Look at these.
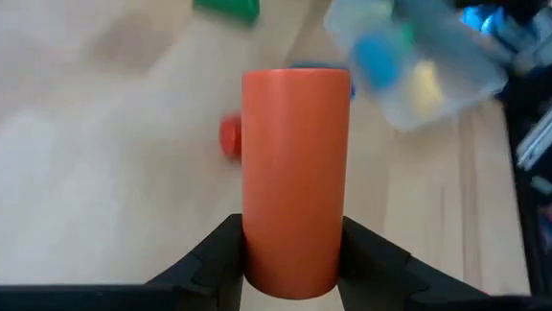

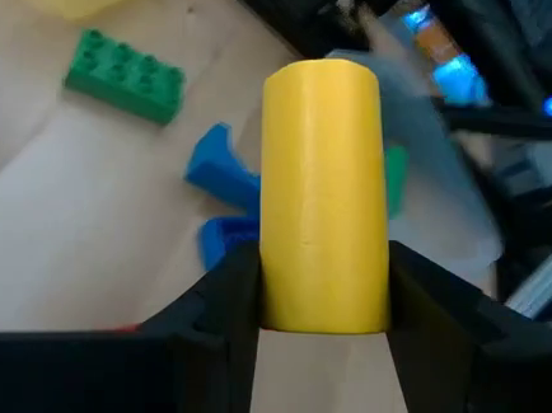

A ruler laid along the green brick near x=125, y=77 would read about 63 mm.
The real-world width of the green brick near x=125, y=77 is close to 35 mm.
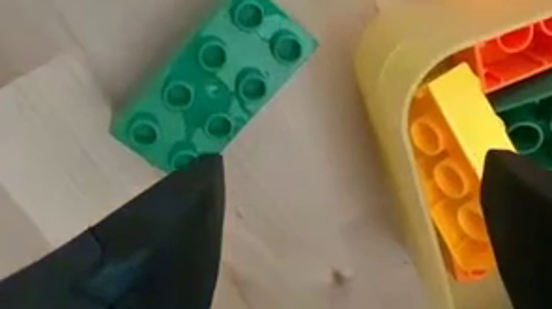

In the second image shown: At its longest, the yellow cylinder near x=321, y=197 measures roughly 59 mm.
